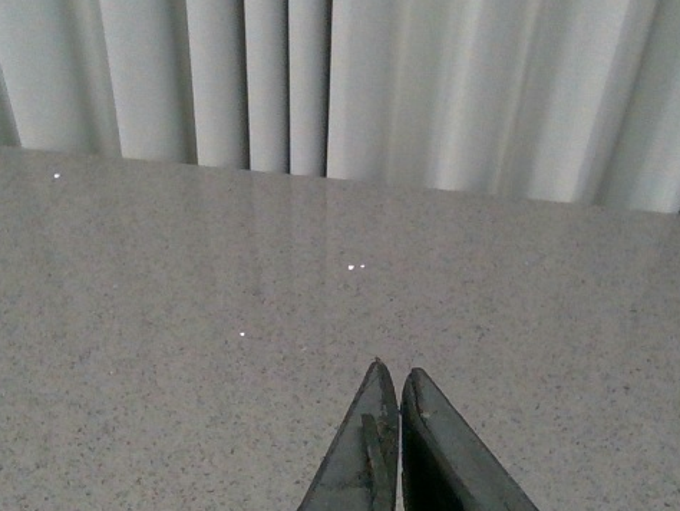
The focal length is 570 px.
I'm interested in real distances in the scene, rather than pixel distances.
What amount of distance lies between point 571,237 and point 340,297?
280 millimetres

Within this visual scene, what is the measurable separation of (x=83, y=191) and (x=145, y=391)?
35.1 cm

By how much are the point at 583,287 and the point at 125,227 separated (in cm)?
46.1

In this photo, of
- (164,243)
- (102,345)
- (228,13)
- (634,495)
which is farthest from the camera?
(228,13)

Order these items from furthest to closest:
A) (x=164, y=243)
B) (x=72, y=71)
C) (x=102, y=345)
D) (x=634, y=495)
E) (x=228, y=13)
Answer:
(x=72, y=71) → (x=228, y=13) → (x=164, y=243) → (x=102, y=345) → (x=634, y=495)

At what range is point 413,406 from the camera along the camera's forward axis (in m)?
0.085

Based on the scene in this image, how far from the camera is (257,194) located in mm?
678

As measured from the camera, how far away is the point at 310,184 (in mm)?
708

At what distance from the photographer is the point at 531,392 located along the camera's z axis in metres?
0.419

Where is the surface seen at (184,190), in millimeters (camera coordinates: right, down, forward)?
(-184, -77, 678)

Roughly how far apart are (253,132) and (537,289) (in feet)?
1.252

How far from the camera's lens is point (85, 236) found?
0.583 m

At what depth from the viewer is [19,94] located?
71.7cm

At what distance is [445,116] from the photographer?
66.0 centimetres

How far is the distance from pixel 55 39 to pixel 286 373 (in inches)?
21.16

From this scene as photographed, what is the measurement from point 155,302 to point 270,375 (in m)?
0.137

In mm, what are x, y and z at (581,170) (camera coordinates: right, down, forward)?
(280, -99, 660)

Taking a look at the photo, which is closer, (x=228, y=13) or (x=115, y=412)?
(x=115, y=412)

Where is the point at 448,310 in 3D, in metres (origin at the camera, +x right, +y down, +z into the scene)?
(0.094, 0.048, 0.499)

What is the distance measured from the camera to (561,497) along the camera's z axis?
1.130 ft

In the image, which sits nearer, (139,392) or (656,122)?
(139,392)

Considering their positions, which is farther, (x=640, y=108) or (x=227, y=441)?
(x=640, y=108)

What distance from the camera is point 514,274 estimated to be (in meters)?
0.550
